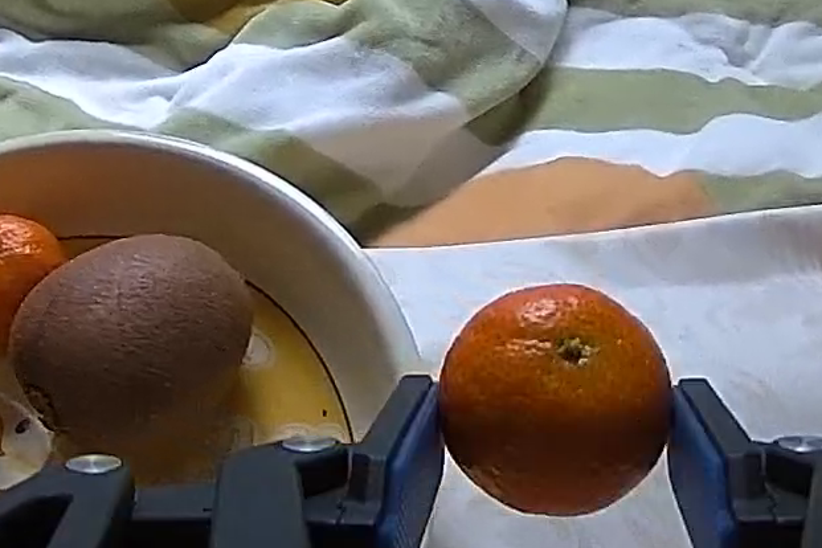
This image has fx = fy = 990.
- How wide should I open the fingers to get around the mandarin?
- 31 millimetres
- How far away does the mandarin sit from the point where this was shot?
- 125 millimetres
